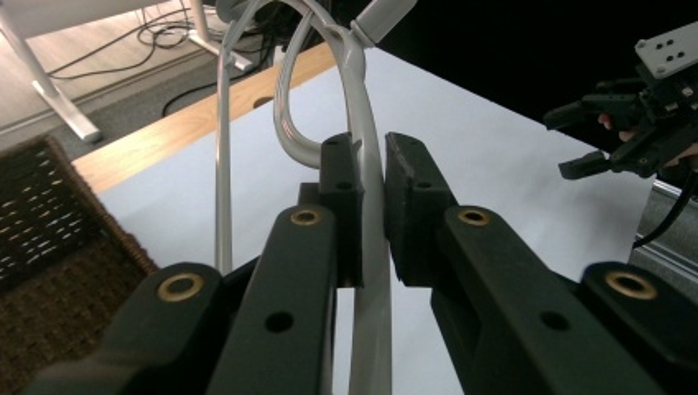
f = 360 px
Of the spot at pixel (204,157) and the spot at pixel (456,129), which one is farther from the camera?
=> the spot at pixel (456,129)
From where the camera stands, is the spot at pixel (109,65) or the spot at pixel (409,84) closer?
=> the spot at pixel (409,84)
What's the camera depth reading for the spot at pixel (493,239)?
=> 7.3 cm
